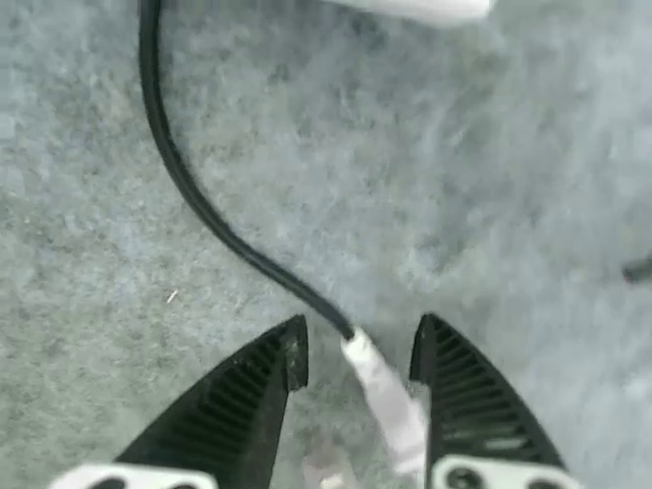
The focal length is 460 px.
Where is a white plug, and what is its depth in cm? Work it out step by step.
Pixel: (399, 415)
Opposite edges: (371, 411), (408, 394)
Size in pixels = √((408 - 371)² + (411 - 394)²) = 41 px
Real size ≈ 1.2 cm
Depth = focal length · real size / size in pixels = 460 · 1.2 / 41 = 13.5 cm
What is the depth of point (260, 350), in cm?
10.9
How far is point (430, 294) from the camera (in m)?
0.134
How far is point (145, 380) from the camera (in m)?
0.138
